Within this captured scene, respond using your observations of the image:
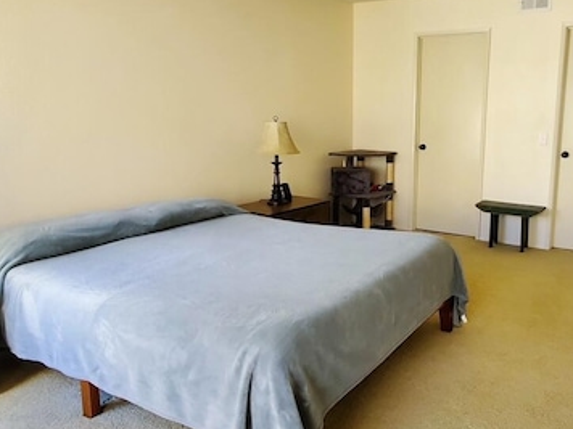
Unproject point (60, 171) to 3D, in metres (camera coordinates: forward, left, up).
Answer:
(2.95, 1.28, 0.25)

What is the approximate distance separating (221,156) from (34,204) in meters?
1.45

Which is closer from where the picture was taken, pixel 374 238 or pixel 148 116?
pixel 374 238

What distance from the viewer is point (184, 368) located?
5.61 feet

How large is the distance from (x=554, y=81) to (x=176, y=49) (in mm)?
3235

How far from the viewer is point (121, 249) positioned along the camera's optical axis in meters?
2.63

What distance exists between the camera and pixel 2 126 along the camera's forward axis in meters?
2.69

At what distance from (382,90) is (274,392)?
436 cm

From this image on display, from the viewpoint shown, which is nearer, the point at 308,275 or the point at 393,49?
the point at 308,275

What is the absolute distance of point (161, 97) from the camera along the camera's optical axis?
136 inches

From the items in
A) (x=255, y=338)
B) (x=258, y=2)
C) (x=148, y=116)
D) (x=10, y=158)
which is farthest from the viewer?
(x=258, y=2)

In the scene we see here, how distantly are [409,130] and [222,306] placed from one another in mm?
3889

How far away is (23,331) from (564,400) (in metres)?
2.37

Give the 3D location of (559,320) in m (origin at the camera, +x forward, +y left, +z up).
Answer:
(3.12, -1.66, -0.64)

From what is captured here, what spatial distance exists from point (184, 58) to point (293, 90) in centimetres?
131

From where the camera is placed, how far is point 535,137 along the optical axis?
4636 millimetres

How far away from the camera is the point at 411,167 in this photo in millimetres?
5349

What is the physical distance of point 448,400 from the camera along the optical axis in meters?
2.29

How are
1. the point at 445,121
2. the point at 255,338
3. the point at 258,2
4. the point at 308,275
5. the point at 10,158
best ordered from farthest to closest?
the point at 445,121 → the point at 258,2 → the point at 10,158 → the point at 308,275 → the point at 255,338

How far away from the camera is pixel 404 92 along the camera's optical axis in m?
5.23

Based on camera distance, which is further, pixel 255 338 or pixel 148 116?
pixel 148 116

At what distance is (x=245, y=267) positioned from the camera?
2.35 m

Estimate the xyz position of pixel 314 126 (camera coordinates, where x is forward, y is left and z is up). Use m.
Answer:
(4.96, -0.27, 0.85)
